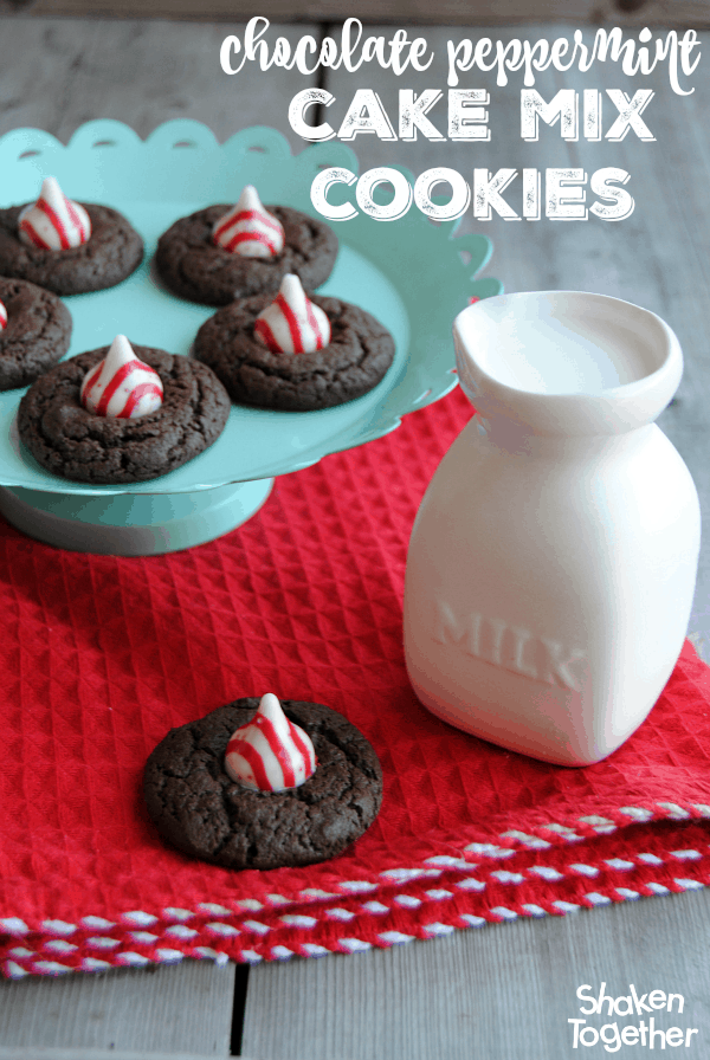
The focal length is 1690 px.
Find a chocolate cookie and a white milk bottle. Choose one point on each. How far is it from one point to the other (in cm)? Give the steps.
Chocolate cookie: pixel (262, 815), depth ~ 42.6 cm
White milk bottle: pixel (553, 529), depth ~ 41.8 cm
Difference in the image plane ~ 10.2 cm
Depth difference = 42.6 - 41.8 = 0.8 cm
Straight-line distance = sqrt(difference in the image plane**2 + depth difference**2) = sqrt(10.2**2 + 0.8**2) = 10.2 cm
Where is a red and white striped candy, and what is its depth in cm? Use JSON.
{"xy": [270, 750], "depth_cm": 42.9}
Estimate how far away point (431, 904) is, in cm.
42.4
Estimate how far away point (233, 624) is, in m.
0.51
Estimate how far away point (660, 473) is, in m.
0.42
